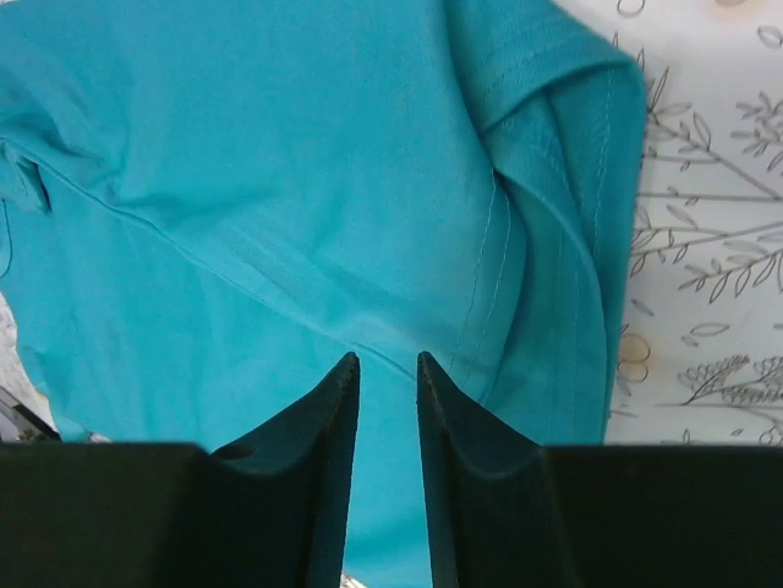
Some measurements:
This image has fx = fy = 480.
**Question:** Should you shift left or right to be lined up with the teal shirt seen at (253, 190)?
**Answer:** Left.

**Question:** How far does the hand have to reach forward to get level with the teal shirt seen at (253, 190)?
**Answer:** 9.9 centimetres.

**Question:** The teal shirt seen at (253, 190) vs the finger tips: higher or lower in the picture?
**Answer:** Higher.

